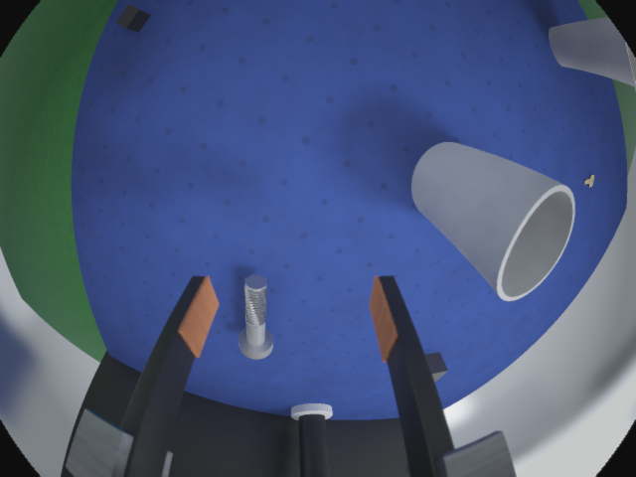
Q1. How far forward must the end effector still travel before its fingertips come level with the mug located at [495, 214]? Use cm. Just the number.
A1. 0.9

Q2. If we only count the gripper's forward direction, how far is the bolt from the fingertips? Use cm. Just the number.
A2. 6.4

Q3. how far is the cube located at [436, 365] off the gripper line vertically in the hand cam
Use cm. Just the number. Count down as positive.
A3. 25.7

